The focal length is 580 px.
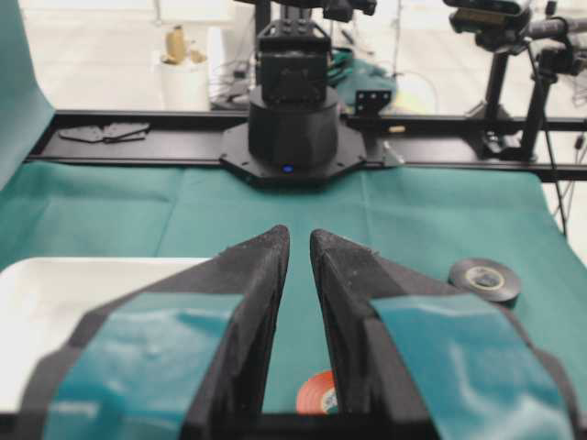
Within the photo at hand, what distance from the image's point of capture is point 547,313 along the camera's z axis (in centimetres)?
57.6

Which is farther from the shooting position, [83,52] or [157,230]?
[83,52]

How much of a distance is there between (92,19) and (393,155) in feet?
14.959

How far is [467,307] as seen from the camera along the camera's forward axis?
88mm

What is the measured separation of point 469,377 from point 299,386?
434 millimetres

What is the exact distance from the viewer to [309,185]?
79.6 centimetres

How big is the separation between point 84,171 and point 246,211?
252 millimetres

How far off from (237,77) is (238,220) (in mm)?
2765

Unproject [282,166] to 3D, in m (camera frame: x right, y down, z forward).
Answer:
(-0.003, -0.070, 0.812)

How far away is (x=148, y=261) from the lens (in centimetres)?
56.6

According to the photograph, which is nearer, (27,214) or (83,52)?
(27,214)

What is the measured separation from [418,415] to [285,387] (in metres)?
0.433

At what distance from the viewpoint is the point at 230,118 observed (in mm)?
985

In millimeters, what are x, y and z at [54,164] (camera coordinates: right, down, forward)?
(-327, -74, 829)

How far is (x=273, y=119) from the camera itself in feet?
2.605

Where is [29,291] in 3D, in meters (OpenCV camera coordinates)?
(-0.247, 0.073, 0.566)

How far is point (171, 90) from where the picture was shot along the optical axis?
8.956ft

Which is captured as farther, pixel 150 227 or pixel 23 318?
pixel 150 227

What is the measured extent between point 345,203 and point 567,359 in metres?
0.329

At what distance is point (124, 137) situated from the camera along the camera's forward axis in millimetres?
939

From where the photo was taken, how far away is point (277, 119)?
79.1 centimetres

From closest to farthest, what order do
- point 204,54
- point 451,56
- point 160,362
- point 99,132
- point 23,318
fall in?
point 160,362
point 23,318
point 99,132
point 204,54
point 451,56

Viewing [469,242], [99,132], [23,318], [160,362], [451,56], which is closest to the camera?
[160,362]
